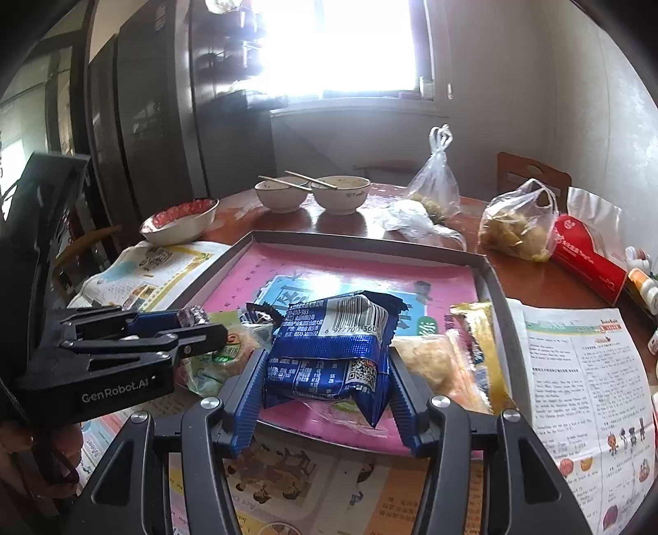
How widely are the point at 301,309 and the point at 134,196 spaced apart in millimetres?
1283

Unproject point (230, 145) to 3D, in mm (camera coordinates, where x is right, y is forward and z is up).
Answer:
(-405, 896, 604)

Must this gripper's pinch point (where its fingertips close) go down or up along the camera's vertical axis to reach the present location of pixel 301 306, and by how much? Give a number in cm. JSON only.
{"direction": "up", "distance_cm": 2.7}

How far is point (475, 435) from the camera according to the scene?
6.1 cm

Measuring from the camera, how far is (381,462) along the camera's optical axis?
5.27 inches

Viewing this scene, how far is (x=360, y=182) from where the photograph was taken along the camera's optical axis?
18.72 inches

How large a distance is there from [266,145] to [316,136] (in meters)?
0.27

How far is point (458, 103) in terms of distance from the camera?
0.83 meters

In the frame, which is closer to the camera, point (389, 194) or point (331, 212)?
point (331, 212)

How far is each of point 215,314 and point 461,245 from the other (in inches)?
11.33

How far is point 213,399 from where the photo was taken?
2.96 inches

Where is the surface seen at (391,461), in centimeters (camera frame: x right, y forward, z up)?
(4.3, 13.3, -11.3)

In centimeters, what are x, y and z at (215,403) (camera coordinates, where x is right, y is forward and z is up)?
(-3.8, 7.4, -3.9)

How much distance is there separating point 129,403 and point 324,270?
241mm

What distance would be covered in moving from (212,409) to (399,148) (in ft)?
4.28

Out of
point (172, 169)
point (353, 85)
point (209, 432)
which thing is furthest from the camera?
point (353, 85)

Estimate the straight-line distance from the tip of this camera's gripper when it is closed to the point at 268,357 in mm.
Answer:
33

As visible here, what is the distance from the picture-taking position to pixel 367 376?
8.8 centimetres

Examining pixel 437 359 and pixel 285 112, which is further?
pixel 285 112

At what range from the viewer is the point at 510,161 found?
764mm

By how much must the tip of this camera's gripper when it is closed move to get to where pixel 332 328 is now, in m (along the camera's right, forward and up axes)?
(0.002, -0.020, 0.019)

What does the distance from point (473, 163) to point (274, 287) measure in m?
1.22

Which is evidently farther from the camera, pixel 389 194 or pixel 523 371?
pixel 389 194

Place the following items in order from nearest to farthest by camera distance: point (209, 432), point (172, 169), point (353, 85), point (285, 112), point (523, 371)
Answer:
point (209, 432)
point (523, 371)
point (172, 169)
point (353, 85)
point (285, 112)

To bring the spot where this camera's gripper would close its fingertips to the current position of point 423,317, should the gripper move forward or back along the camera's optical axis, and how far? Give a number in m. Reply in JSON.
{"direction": "forward", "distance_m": 0.094}

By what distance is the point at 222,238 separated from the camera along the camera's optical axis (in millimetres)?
416

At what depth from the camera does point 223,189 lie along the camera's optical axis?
0.94 metres
